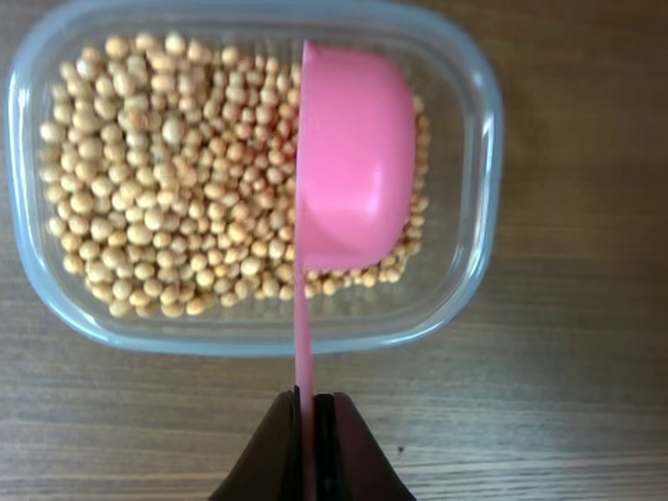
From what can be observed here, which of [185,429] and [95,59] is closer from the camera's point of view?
[95,59]

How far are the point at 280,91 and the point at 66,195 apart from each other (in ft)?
0.276

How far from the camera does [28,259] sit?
13.9 centimetres

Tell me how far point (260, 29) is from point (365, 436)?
0.425 feet

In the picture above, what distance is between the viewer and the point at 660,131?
24.2cm

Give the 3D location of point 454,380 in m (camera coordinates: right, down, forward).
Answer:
(0.066, 0.072, 0.252)

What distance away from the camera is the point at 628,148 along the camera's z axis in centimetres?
24.1

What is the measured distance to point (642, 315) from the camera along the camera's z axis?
10.28 inches

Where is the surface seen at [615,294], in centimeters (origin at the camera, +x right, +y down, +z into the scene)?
(15.6, 2.4, 25.6)

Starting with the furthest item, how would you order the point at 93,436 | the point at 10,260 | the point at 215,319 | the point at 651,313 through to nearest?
the point at 651,313 → the point at 93,436 → the point at 10,260 → the point at 215,319

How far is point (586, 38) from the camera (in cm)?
22.7

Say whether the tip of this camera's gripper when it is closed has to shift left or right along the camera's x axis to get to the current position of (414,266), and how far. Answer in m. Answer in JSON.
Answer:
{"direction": "right", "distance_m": 0.037}

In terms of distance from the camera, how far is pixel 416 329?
16.4cm

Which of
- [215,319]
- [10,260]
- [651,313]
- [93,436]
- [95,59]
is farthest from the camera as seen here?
[651,313]

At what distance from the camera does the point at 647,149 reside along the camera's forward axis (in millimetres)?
243

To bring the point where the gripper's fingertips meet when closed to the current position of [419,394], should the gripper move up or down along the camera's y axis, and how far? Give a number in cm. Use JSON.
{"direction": "down", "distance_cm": 4.5}

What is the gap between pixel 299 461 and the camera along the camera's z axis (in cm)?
7.4

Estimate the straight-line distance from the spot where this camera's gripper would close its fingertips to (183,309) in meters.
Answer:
0.084

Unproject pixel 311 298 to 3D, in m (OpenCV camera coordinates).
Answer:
(-0.009, 0.019, 0.183)

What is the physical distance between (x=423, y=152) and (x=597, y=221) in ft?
0.402

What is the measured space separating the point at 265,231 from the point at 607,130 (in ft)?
0.616

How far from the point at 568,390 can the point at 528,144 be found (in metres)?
0.142

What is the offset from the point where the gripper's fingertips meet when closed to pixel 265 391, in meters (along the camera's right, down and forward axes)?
(-0.032, 0.040, 0.142)

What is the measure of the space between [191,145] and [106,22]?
4.4 centimetres

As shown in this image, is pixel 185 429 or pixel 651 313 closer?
pixel 185 429

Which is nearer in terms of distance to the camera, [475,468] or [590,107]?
[590,107]

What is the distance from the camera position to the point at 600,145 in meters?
0.239
